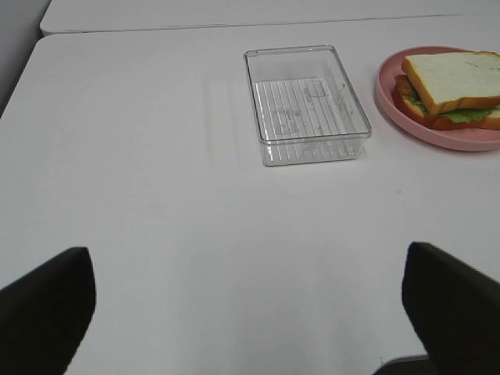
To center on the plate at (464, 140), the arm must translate right.
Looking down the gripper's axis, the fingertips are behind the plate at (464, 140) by 0.354 m.
